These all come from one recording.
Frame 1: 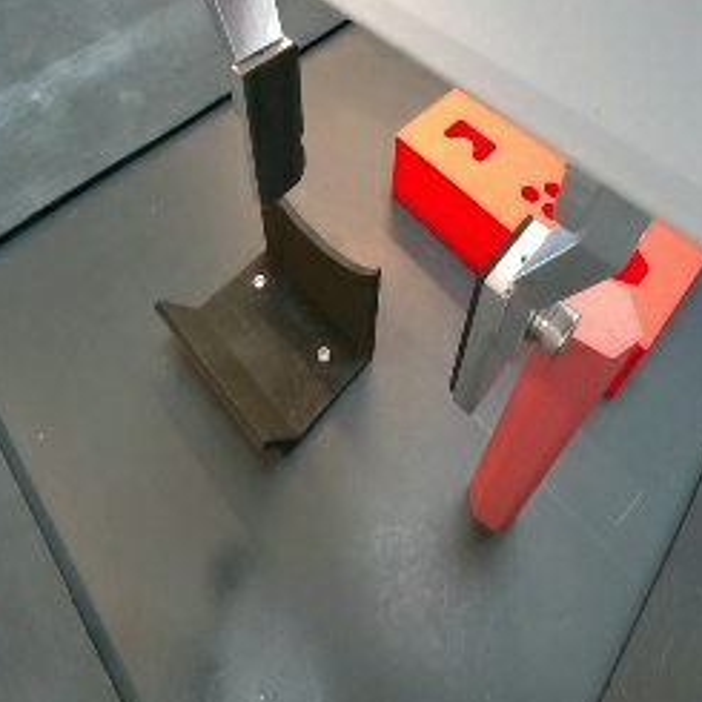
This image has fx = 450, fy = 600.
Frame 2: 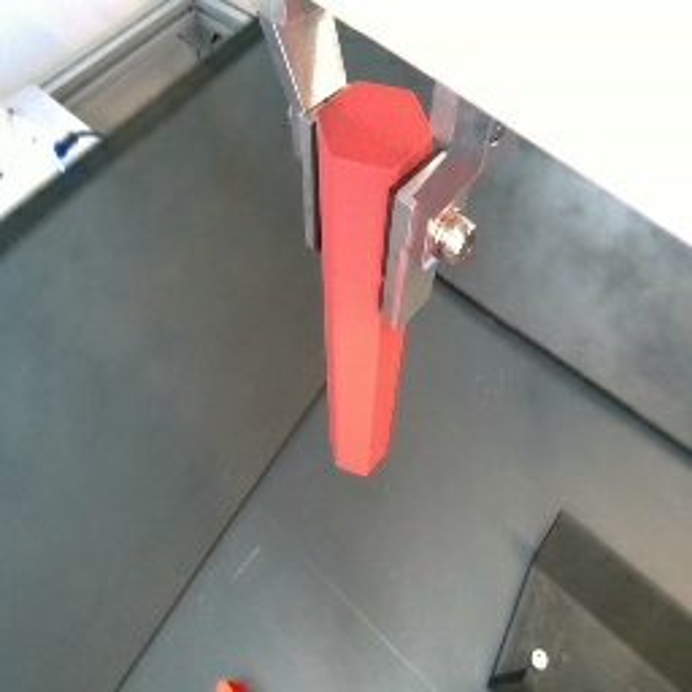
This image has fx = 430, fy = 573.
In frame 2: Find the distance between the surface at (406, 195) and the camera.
4.3 inches
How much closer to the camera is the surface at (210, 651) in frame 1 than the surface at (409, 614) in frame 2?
2.6 inches
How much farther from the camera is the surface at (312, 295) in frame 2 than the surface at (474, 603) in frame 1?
4.4 inches
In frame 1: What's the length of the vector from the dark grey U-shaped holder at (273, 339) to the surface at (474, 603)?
7.6 inches
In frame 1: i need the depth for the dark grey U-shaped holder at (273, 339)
13.3 inches
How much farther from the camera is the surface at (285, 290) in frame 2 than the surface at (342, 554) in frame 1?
3.4 inches
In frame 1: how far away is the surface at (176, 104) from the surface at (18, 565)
13.7 inches
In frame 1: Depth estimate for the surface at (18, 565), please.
9.7 inches
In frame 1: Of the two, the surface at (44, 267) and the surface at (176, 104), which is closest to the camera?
the surface at (44, 267)
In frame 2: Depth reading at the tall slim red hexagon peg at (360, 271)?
5.9 inches
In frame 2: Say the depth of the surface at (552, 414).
15.1 inches
